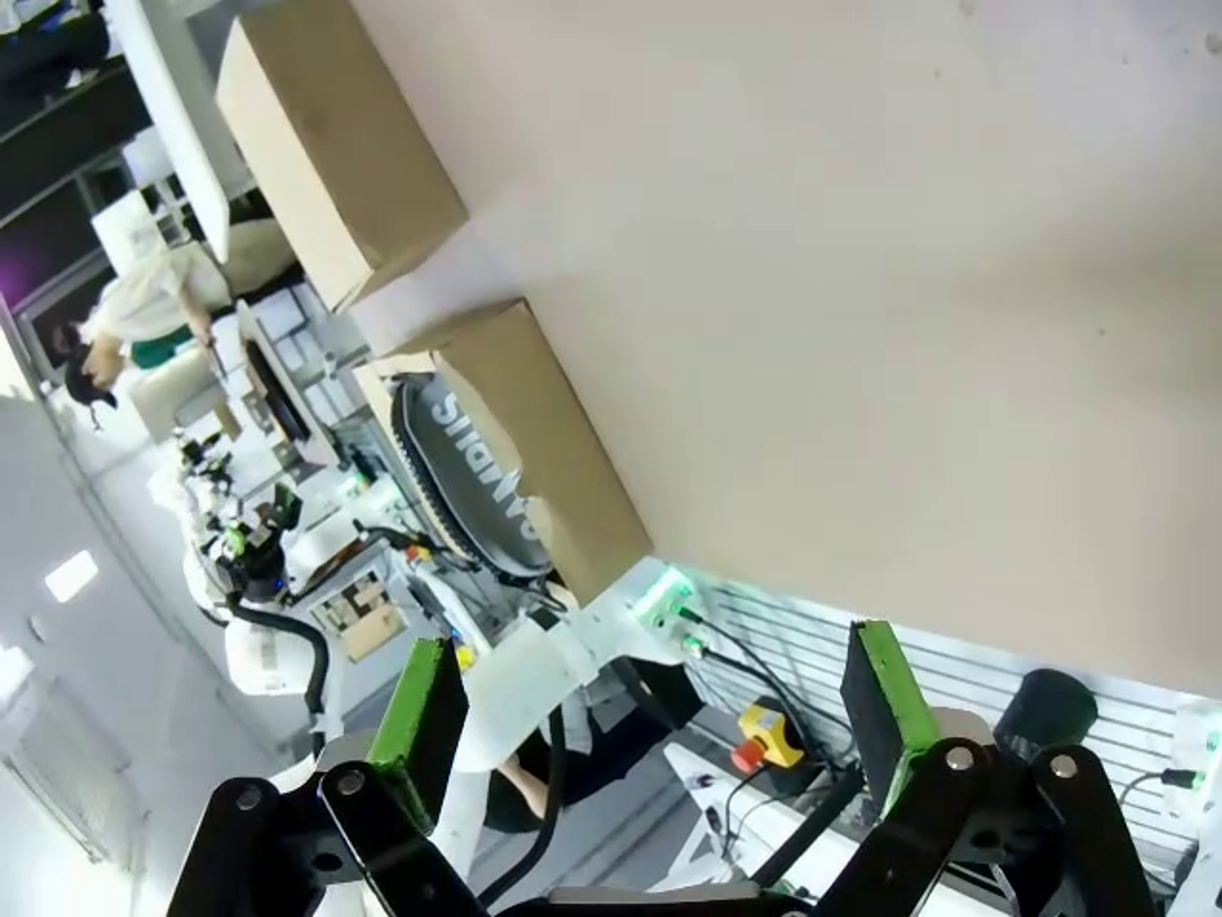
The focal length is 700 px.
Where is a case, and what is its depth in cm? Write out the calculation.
Location: (476, 488)
Edges: (403, 374), (528, 586)
Size in pixels = sqrt((528 - 403)^2 + (586 - 374)^2) = 246 px
Actual size ≈ 21.4 cm
Distance from the camera = focal length * actual size / size in pixels = 700 * 21.4 / 246 = 60.9 cm
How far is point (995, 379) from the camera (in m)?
0.242
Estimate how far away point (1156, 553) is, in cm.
21.7
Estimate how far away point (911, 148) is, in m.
0.212
